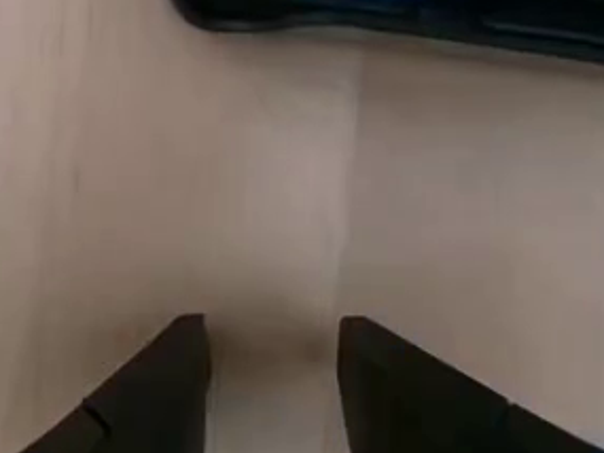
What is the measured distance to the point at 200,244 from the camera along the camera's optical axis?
0.106m

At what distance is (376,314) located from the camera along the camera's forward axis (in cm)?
11.2

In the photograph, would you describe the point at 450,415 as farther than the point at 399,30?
No

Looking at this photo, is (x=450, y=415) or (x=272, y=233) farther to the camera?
(x=272, y=233)

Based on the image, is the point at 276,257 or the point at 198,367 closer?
the point at 198,367

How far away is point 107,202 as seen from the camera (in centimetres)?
10.2

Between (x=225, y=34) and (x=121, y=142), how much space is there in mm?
23

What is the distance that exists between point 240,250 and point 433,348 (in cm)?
3.5

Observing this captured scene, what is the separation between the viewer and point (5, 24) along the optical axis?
97 mm

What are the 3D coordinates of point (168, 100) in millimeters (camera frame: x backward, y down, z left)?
(-103, -19, 21)

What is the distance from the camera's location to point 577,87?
11.7 cm

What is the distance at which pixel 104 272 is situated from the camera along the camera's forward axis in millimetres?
103

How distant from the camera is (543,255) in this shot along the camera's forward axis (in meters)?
0.118

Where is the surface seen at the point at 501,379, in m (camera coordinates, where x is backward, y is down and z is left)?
(-0.117, 0.025, -0.032)

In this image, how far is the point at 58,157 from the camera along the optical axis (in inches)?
3.94

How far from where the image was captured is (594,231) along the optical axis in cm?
11.9

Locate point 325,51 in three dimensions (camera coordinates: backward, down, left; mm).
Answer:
(-108, -27, -3)

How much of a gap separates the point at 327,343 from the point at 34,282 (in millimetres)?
47

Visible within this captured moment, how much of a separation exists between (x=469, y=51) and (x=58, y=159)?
0.067 metres

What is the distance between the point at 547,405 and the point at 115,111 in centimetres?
8.5
